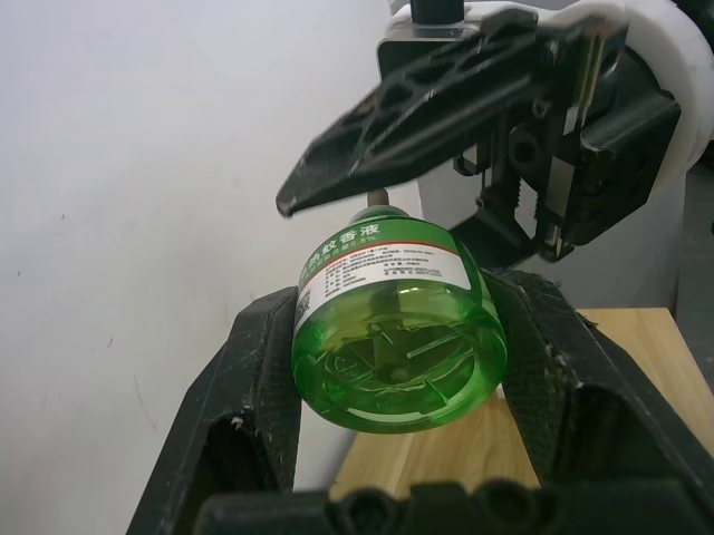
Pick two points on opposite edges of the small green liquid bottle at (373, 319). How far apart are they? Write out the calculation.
Real size ≈ 3.7 cm
Opposite edges: (295, 319), (499, 319)
Apparent size = 499 − 295 = 204 px
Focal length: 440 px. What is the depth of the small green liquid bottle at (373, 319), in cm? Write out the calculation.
Depth = focal length × real size ÷ apparent size = 440 × 3.7 ÷ 204 = 8.0 cm
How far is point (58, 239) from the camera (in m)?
0.28
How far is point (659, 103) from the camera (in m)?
0.10
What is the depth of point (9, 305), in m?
0.25
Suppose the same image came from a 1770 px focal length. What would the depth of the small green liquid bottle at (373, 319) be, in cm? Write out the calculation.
Depth = focal length × real size ÷ apparent size = 1770 × 3.7 ÷ 204 = 32.1 cm
